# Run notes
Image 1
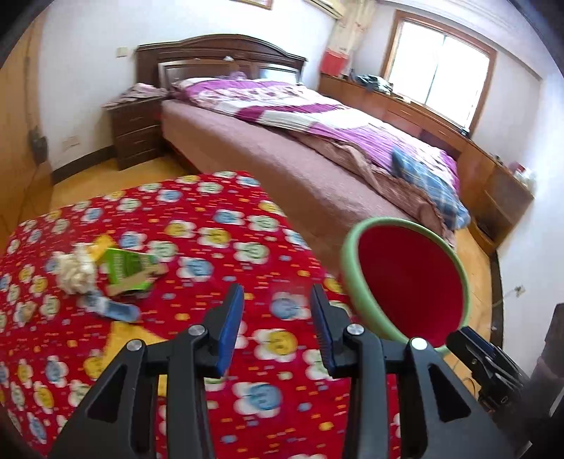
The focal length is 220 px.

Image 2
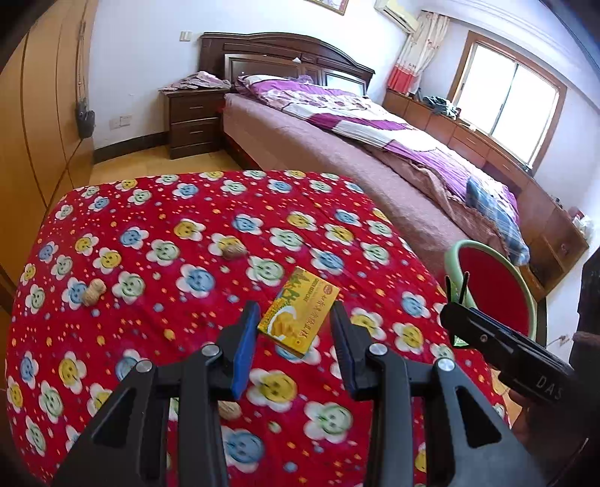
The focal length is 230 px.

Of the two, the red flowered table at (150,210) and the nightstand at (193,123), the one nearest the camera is the red flowered table.
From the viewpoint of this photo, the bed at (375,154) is 916 millimeters away.
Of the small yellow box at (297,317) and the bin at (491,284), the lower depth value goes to the small yellow box.
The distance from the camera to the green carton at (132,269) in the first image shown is 205 millimeters.
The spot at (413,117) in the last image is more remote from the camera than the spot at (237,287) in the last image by 2267 millimeters.
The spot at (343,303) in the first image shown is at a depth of 232 millimeters.
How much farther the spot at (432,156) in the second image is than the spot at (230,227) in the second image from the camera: 832 millimeters.
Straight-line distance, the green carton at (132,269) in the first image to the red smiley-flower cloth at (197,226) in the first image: 113 millimeters.
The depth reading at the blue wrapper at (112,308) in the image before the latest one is 168 millimeters.
